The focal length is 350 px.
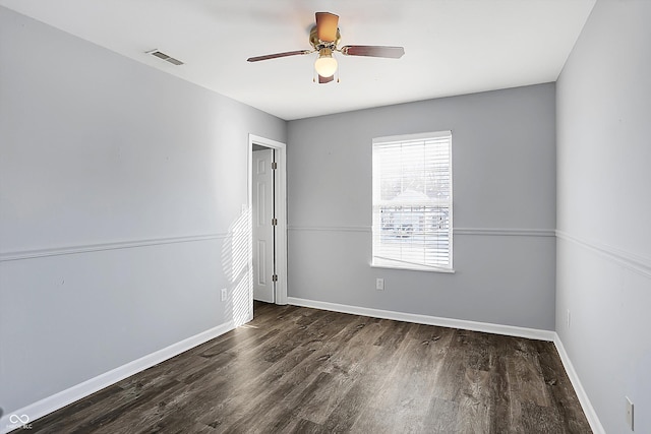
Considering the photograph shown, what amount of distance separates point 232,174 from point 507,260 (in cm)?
304

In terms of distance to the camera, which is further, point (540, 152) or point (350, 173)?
point (350, 173)

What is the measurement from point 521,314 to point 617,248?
2052 millimetres

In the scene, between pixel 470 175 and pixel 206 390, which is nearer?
pixel 206 390

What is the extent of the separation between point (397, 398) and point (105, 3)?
3105 mm

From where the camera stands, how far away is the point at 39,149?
222 centimetres

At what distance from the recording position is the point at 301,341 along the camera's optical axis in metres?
3.45

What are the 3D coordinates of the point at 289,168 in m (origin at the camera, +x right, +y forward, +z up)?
(-0.49, 4.74, 0.67)

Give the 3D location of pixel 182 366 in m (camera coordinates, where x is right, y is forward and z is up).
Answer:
(-1.19, 2.90, -1.25)

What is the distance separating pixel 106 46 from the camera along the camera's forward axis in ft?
8.44

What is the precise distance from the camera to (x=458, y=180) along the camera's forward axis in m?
3.73

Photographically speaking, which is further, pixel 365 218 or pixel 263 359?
pixel 365 218

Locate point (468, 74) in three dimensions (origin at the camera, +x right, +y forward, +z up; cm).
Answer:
(130, 316, 129)

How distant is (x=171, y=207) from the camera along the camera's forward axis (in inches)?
123

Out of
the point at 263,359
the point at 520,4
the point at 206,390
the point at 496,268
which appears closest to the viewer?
the point at 520,4

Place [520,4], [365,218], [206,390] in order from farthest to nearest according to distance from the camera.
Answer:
[365,218], [206,390], [520,4]

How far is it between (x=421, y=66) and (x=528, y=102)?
1.28 metres

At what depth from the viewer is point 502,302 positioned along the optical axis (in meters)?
3.57

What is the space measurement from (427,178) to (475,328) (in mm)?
1695

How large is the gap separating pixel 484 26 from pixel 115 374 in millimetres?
3632

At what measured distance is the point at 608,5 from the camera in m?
1.81

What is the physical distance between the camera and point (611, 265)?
5.87 ft

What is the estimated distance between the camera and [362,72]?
3080 mm
